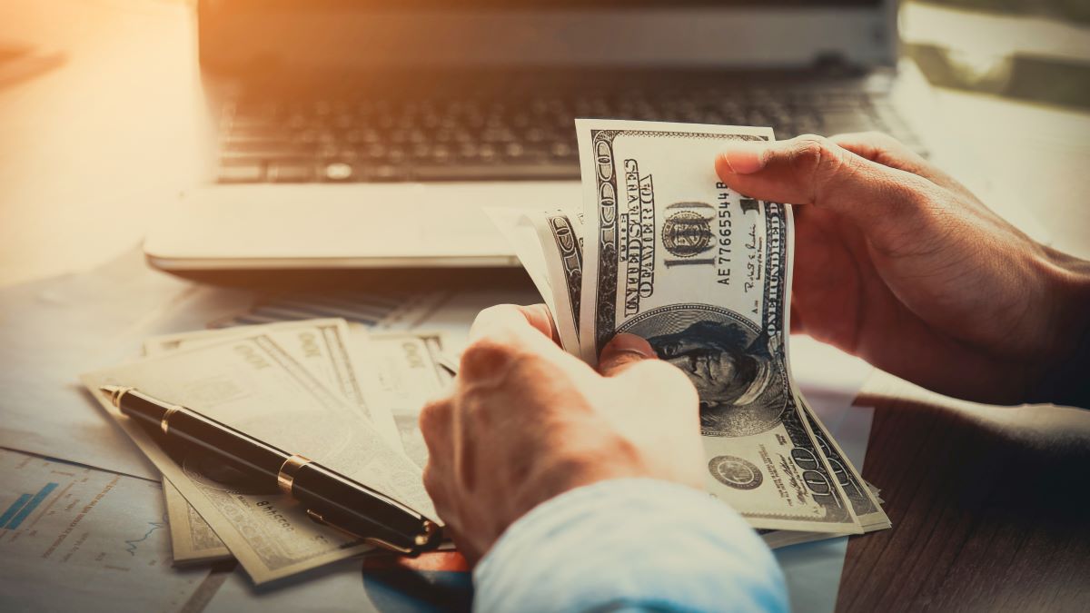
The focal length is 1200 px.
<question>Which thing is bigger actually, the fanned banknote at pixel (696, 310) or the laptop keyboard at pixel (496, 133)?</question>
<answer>The laptop keyboard</answer>
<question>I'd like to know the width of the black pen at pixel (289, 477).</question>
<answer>About 11 mm</answer>
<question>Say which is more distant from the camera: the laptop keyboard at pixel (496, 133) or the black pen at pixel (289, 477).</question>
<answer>The laptop keyboard</answer>
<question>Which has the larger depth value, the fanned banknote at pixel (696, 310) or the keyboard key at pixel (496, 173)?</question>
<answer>The keyboard key</answer>
